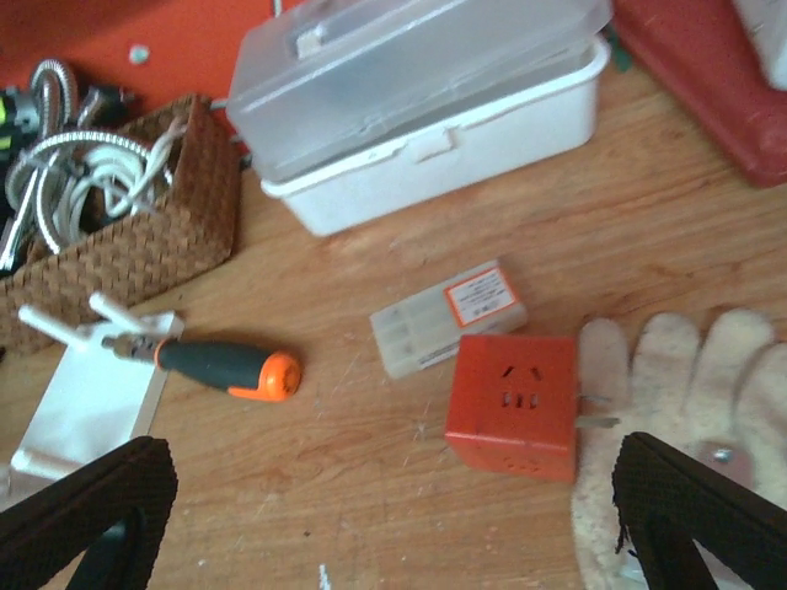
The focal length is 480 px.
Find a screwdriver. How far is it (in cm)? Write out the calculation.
Position in the image: (241, 369)
Edge pixels: (197, 381), (205, 340)
Size in pixels = √((205 - 197)² + (381 - 340)²) = 42 px
True size ≈ 3.0 cm
Distance = focal length · true size / size in pixels = 480 · 3.0 / 42 = 34.3 cm
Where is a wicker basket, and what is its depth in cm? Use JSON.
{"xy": [143, 255], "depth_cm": 40.7}
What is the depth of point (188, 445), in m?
0.353
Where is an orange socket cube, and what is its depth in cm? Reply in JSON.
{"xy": [512, 411], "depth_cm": 22.6}
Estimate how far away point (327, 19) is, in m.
0.348
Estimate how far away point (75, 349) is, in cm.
43.6
